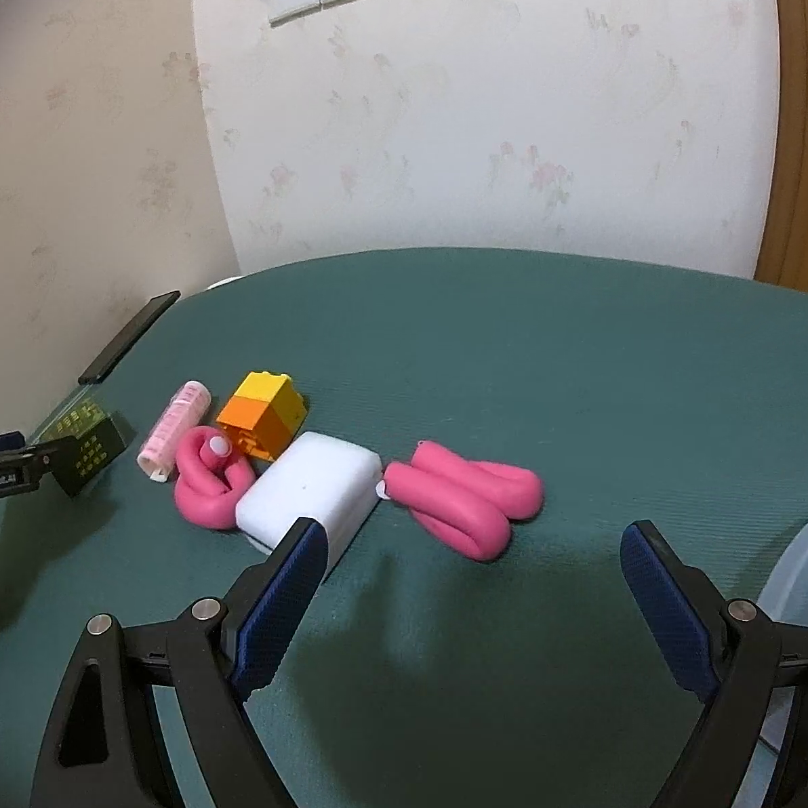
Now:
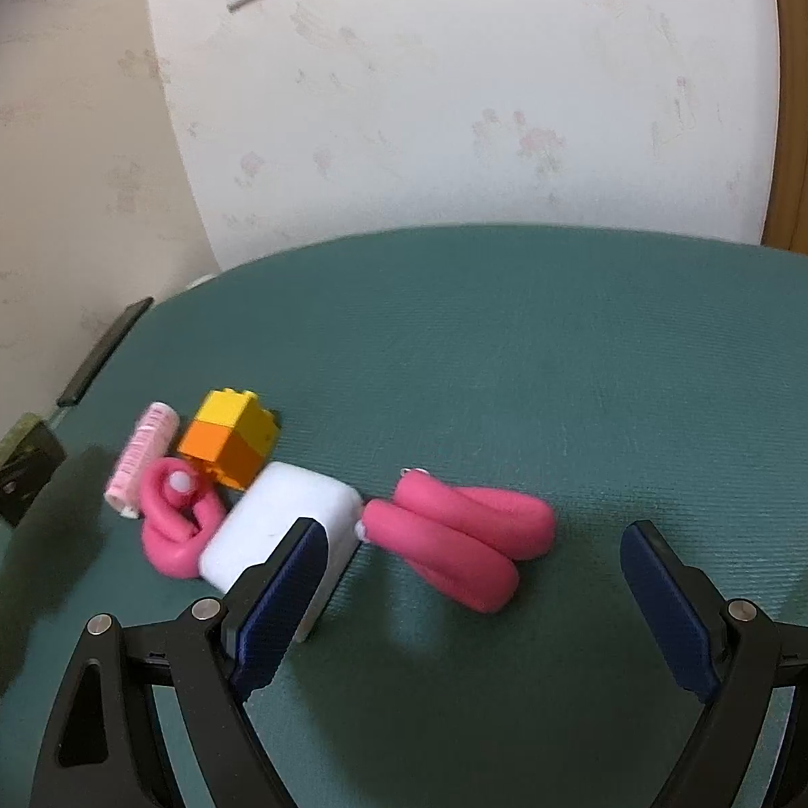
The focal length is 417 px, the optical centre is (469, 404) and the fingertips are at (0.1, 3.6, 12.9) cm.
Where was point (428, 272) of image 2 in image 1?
[444, 286]
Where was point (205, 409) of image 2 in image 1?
[243, 386]
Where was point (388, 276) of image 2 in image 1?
[408, 288]
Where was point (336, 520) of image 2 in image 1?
[359, 481]
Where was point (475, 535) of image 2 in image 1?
[478, 493]
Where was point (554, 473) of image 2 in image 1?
[545, 455]
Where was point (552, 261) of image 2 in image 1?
[553, 284]
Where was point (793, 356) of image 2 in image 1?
[765, 372]
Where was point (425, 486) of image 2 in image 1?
[437, 454]
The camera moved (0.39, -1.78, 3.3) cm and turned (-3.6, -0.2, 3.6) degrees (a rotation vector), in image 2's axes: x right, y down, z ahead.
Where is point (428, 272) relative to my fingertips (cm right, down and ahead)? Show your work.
Match in image 1: (444, 286)
Lens distortion: too large to triangulate
Depth by eye ≈ 25.0 cm
Right of the camera ≈ -2.6 cm
Down from the camera ≈ -8.3 cm
From the fingertips = (right, down, depth) - fingertips = (-2.6, -8.3, 25.0) - (0.1, 3.6, 12.9) = (-2.7, -11.9, 12.1) cm
Between the fingers? no
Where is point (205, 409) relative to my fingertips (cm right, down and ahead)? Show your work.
Match in image 1: (243, 386)
Lens distortion: too large to triangulate
Depth by eye ≈ 18.0 cm
Right of the camera ≈ -13.3 cm
Down from the camera ≈ 0.2 cm
From the fingertips = (right, down, depth) - fingertips = (-13.3, 0.2, 18.0) - (0.1, 3.6, 12.9) = (-13.4, -3.4, 5.1) cm
Between the fingers? no
